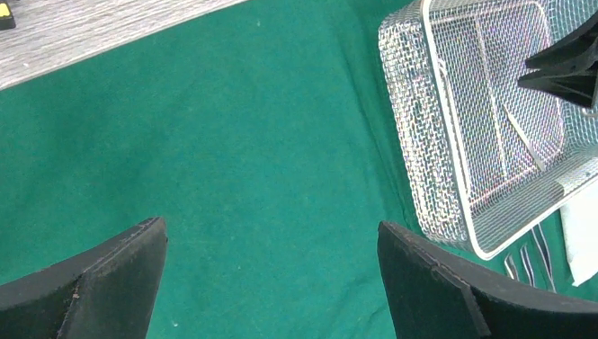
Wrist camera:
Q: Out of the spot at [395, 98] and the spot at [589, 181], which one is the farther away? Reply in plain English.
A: Of the spot at [395, 98] and the spot at [589, 181], the camera is farther from the spot at [589, 181].
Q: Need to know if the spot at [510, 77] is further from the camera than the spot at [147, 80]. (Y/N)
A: Y.
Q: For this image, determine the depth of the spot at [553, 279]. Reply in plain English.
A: From where the picture was taken, the spot at [553, 279] is about 22.0 inches away.
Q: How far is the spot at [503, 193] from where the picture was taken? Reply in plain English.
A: Relative to the camera, the spot at [503, 193] sits at a depth of 19.1 inches.
